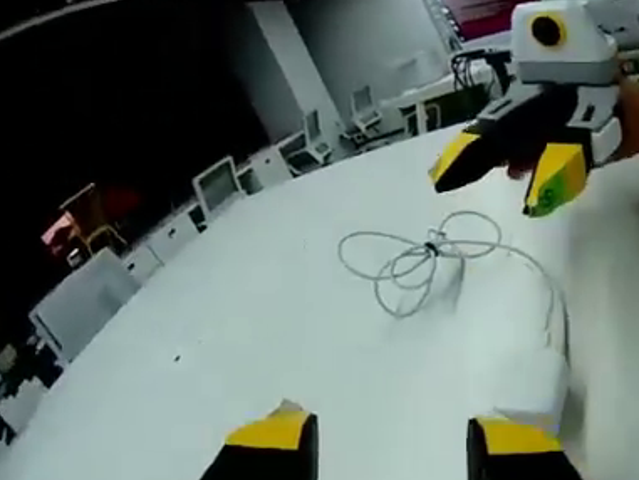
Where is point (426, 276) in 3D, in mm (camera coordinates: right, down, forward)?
(100, 34, 321)

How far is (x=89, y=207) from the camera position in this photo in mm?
2308

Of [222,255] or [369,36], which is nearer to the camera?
[222,255]

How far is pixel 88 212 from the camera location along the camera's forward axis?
7.591 feet

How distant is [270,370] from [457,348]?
17.6 centimetres

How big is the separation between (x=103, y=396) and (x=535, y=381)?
0.601 metres

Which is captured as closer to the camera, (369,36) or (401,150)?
(401,150)

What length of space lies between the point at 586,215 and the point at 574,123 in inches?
5.53

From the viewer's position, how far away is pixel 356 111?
408.9 centimetres

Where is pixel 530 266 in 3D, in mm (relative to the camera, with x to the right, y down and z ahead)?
(170, 21, 251)

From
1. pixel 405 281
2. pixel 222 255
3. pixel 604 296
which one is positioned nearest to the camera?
pixel 604 296

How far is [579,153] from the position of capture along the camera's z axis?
0.504 ft

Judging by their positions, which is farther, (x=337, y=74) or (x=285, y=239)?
(x=337, y=74)

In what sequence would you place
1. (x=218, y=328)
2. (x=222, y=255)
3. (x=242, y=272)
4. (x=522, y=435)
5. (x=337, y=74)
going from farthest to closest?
1. (x=337, y=74)
2. (x=222, y=255)
3. (x=242, y=272)
4. (x=218, y=328)
5. (x=522, y=435)

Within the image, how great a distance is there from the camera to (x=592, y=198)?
271mm

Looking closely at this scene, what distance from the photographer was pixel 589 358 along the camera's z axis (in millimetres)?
154

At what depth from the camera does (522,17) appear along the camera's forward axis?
18.4 centimetres

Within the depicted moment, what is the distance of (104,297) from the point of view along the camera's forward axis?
1.297 meters

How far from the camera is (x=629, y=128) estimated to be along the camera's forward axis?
7.10 inches

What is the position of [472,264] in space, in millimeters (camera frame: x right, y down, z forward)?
(137, 22, 298)

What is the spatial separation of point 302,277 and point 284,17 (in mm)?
4662

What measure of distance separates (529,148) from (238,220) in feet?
2.837

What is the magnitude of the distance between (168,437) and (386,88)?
4724 millimetres
